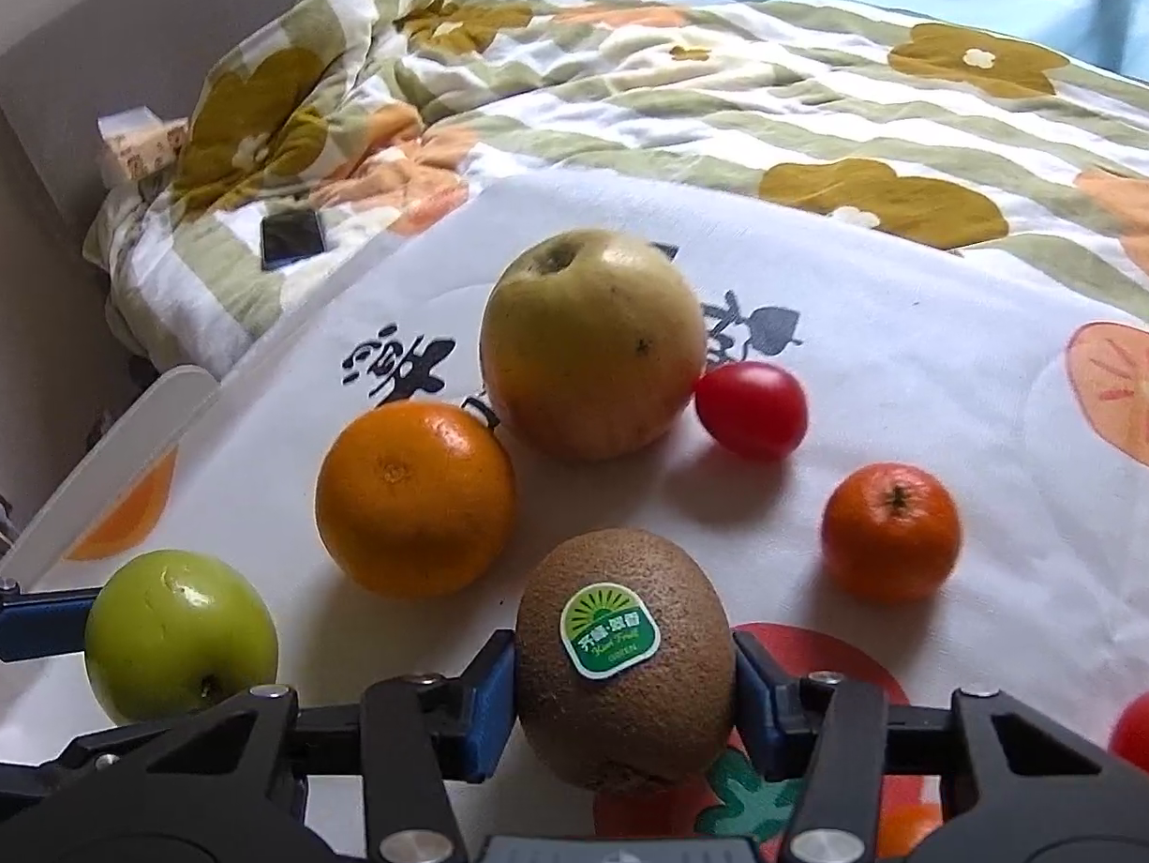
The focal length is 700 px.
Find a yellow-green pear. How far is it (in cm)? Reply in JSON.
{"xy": [591, 343], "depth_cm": 19.2}
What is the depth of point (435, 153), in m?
0.843
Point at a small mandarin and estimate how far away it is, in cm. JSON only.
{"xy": [888, 531], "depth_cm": 16.9}
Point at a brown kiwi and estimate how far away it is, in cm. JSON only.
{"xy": [626, 659], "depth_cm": 12.0}
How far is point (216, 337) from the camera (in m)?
0.658
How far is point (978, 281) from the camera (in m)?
0.261
